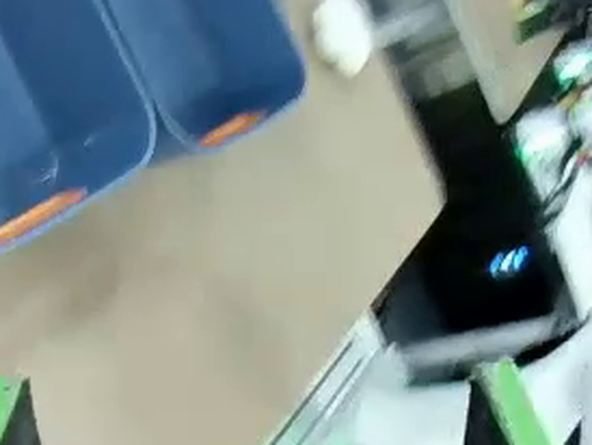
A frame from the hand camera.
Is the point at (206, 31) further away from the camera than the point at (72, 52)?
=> yep
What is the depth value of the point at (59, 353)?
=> 18.8 inches
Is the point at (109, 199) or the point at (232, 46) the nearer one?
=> the point at (109, 199)
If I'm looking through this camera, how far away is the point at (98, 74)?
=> 18.5 inches
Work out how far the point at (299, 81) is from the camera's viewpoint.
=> 24.5 inches
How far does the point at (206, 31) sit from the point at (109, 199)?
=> 7.3 inches
